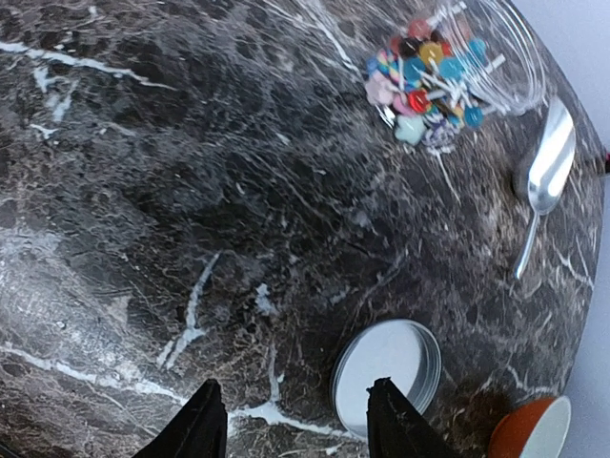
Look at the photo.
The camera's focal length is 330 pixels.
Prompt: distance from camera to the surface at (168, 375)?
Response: Approx. 16 centimetres.

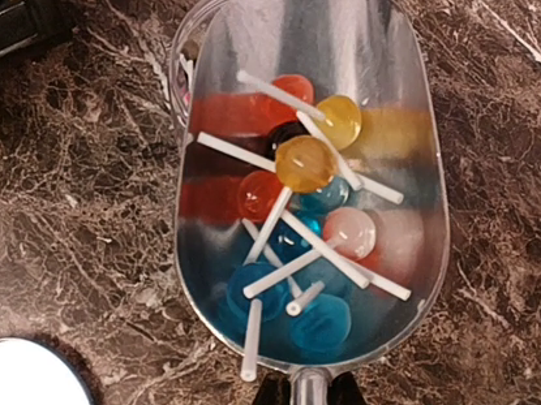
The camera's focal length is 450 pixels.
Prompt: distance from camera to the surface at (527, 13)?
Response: Approx. 32 centimetres.

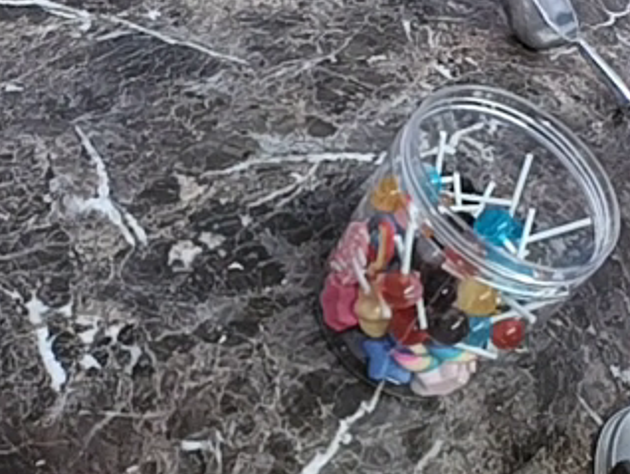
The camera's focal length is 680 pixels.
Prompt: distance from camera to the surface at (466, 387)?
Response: Approx. 29 centimetres.

